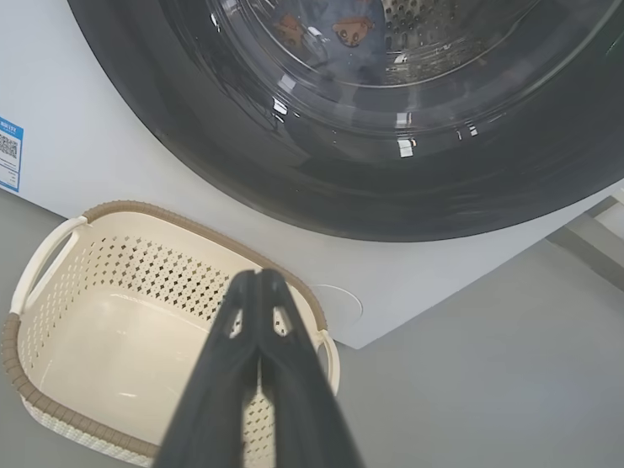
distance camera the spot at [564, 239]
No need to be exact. That's 136 cm.
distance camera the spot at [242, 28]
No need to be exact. That's 33 cm.
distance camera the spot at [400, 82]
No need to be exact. That's 40 cm.
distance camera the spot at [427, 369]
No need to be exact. That's 71 cm.
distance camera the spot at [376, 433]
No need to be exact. That's 58 cm.
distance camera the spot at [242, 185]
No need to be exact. That's 37 cm.
